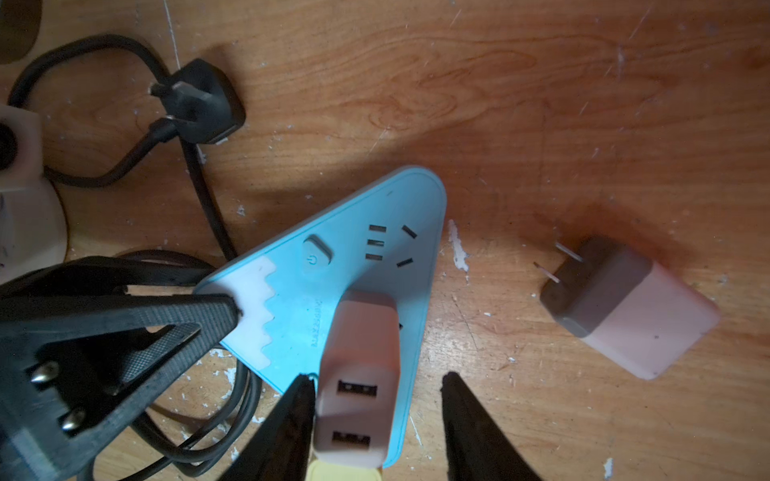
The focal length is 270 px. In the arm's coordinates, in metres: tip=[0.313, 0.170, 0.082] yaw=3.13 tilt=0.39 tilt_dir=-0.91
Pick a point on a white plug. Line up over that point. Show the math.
White plug: at (357, 353)
Going straight down, the gripper lands at: (378, 388)
Gap right in the picture ~ -0.005 m
Gap up in the picture ~ 0.016 m
Picture right, in the arm's axes = (cos(yaw), sin(yaw)) = (cos(3.13), sin(3.13)) = (-1.000, 0.012)
Picture up, in the arm's axes = (-sin(yaw), cos(yaw)) = (-0.012, -1.000)
Move = gap right * picture right + gap up * picture up = -0.005 * (-1.000, 0.012) + 0.016 * (-0.012, -1.000) = (0.005, -0.016) m
Goal = tip + move = (0.313, 0.170) + (0.005, -0.016) = (0.318, 0.154) m
Length of the move = sqrt(0.005**2 + (-0.016)**2) = 0.017 m
Lined up before the move (within 0.02 m)? 0.017 < 0.02, so yes
